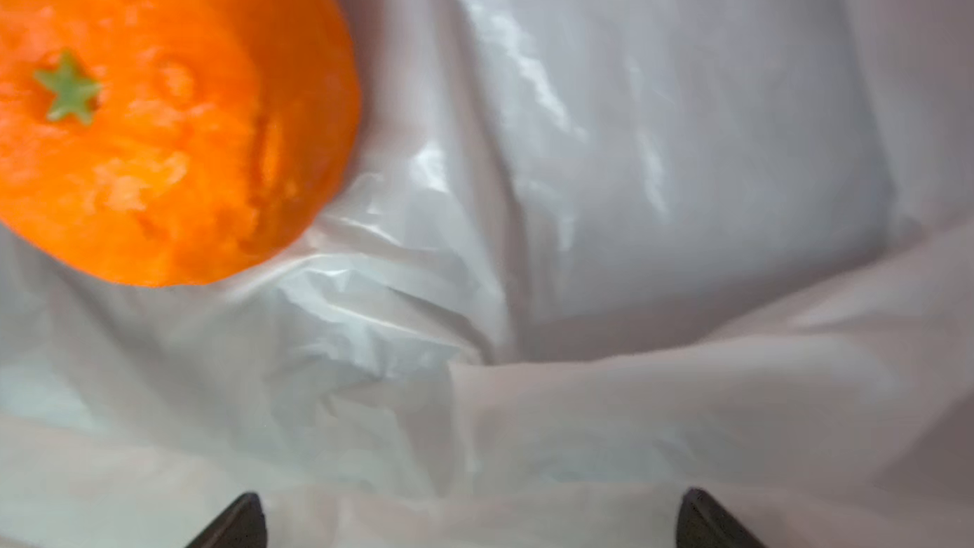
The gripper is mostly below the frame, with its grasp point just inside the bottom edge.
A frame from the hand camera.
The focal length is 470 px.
1. Give the vertical distance between the gripper's pointing direction and the plastic bag at 722,66 in the hand-mounted camera view.
3.0 inches up
2. From the wrist camera view, is the orange at 129,43 on the gripper's left side? True or false?
True
3. how about the orange at 129,43, up or down from the gripper's centerline in the gripper cam?
Up
4. does the gripper need to shift left to line up with the plastic bag at 722,66
True or false?
False
5. how far ahead along the gripper direction is the orange at 129,43
0.8 inches
